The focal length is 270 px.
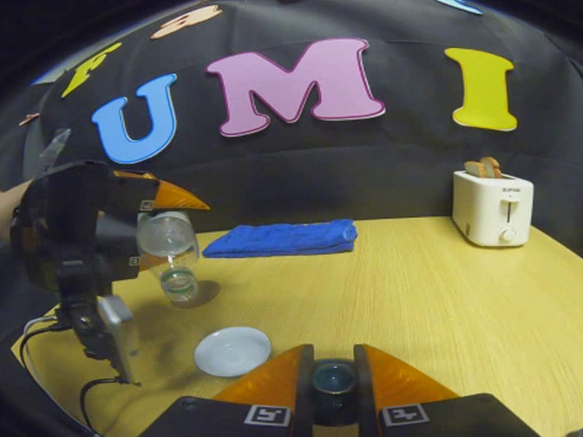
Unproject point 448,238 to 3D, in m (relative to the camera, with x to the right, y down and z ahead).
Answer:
(0.344, 0.043, 0.503)

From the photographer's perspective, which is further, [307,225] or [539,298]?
[307,225]

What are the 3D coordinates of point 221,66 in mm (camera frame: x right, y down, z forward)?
(-198, -455, 564)

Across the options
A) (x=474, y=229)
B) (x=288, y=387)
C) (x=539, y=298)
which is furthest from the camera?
(x=474, y=229)

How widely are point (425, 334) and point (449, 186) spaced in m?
0.505

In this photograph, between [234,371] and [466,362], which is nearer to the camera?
[466,362]

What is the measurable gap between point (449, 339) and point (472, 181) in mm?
362

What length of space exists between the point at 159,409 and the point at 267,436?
27.1 centimetres

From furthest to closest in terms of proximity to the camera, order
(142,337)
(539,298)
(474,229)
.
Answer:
(474,229) → (142,337) → (539,298)

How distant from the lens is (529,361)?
0.150 metres

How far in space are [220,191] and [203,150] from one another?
0.465 feet

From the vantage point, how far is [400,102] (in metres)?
0.539

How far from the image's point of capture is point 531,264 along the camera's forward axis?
0.327 meters

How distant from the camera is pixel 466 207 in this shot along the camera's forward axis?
479 mm

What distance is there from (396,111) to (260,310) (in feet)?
1.874

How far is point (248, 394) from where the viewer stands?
0.260 ft

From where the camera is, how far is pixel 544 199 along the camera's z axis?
1.694ft

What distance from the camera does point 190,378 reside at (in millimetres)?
248

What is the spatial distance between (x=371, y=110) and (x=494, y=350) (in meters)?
0.595

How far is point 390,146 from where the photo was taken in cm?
59.2

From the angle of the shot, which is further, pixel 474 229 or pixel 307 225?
pixel 307 225

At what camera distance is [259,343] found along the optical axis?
0.266m

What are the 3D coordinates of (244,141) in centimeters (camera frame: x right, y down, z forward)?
(-12.5, -22.7, 64.8)
